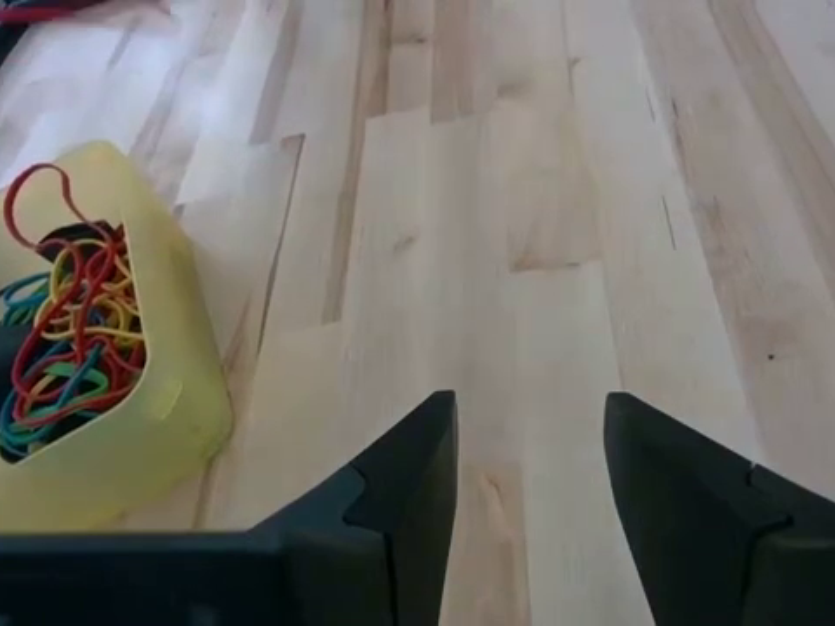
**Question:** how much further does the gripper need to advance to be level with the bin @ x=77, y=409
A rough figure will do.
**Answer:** 12 cm forward.

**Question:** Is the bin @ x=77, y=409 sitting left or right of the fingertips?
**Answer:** Left for the bin @ x=77, y=409.

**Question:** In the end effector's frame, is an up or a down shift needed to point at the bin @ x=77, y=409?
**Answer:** Move the gripper down.

